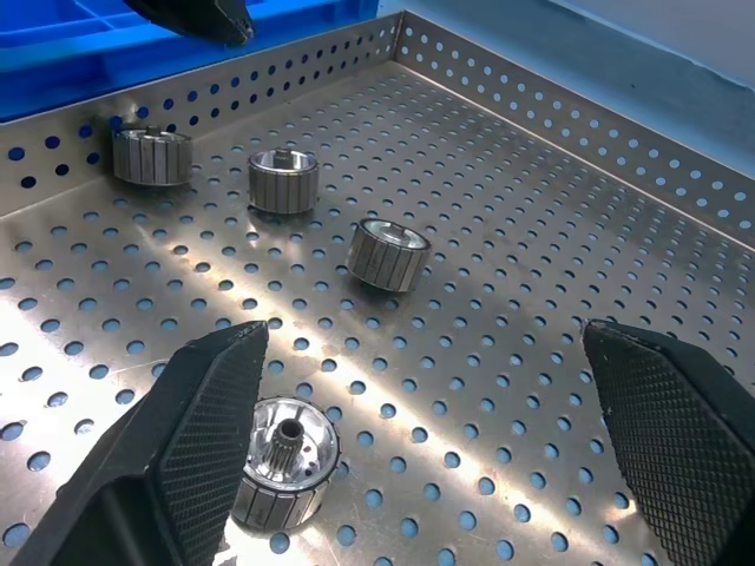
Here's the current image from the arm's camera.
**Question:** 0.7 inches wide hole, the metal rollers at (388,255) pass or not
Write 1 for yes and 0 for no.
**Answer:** 0

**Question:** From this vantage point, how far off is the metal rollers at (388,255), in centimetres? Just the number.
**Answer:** 22.2

